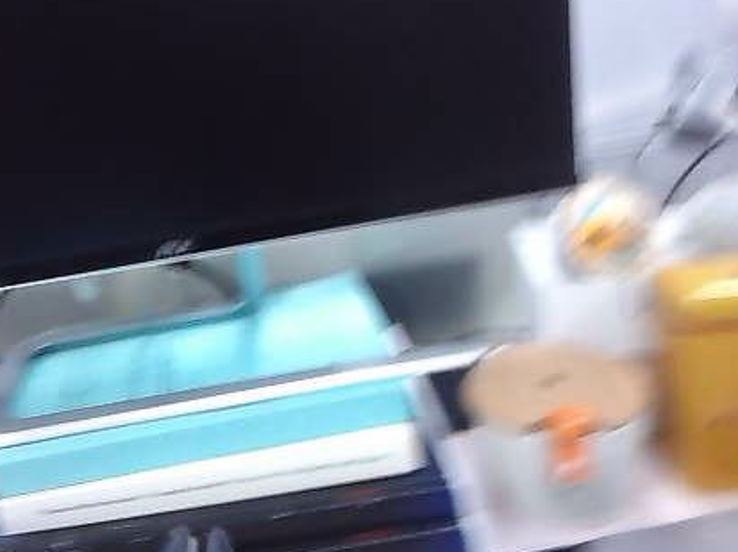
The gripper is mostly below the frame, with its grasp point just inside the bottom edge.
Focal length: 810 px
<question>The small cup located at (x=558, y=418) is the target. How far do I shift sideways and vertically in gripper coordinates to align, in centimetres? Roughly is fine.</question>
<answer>It's 15 centimetres right and 24 centimetres down in the gripper's frame.</answer>
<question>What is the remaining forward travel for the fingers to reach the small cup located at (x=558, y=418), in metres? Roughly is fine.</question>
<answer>I'd say 0.27 metres.</answer>
